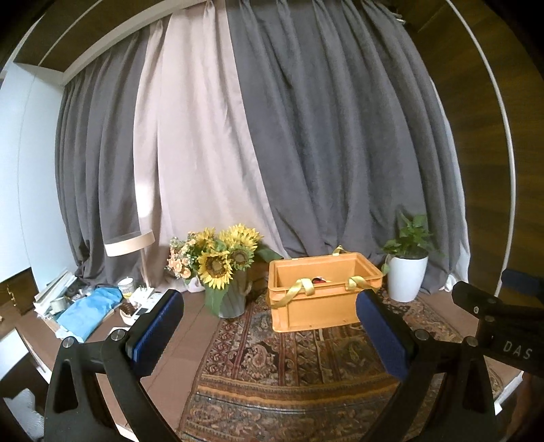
Need depth of the white potted plant at (406, 275) from the camera. Give it in cm. Answer in JSON. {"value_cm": 51.5}
In this picture, how far from the camera is the lamp at (131, 245) in cm? Answer in JSON. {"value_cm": 50.3}
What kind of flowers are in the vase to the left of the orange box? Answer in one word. sunflowers
Tell me the distance from the viewpoint to point (415, 221). Give it in cm. Answer in JSON. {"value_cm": 53.9}
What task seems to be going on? reaching toward the orange box
Does the patterned rug at (292, 371) or the orange plastic crate at (316, 306) sit farther from the camera? Answer in JSON. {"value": "orange plastic crate"}
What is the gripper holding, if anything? nothing
